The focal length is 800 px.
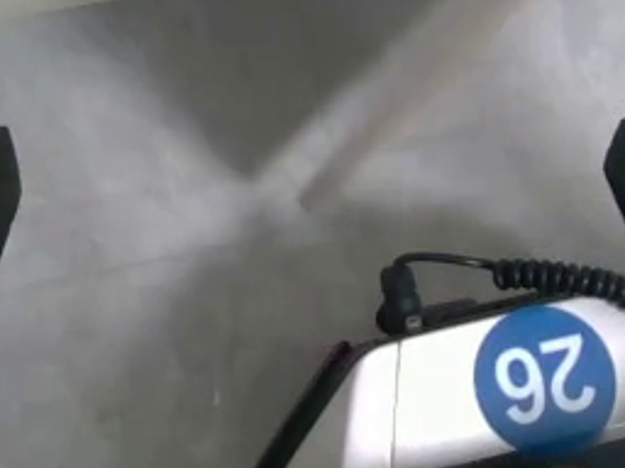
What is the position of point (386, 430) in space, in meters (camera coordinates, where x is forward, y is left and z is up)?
(0.532, -0.048, -0.128)

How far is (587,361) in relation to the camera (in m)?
0.56

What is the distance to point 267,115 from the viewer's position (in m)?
0.77

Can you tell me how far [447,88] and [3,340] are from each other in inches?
19.58

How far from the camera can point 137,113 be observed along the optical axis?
73.6cm

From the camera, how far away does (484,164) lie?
2.690 feet

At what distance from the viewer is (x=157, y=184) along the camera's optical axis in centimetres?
74.7

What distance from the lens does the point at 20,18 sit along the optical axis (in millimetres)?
706

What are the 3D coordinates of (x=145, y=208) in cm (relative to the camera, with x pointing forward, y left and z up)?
(74.6, 15.8, 2.4)

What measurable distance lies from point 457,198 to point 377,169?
3.45 inches

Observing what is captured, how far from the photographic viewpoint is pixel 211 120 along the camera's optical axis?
75.0 centimetres

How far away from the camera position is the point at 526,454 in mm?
546

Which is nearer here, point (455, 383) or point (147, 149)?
point (455, 383)

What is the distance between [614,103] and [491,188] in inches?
6.82

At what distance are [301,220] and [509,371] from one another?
284 mm

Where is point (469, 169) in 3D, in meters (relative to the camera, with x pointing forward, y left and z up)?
(0.815, -0.157, 0.066)

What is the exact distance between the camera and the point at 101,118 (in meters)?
0.73

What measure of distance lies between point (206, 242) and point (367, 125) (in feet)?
0.63

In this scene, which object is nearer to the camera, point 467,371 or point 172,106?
point 467,371

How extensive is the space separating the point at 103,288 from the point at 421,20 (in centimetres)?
40.1

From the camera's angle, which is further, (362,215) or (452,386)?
(362,215)
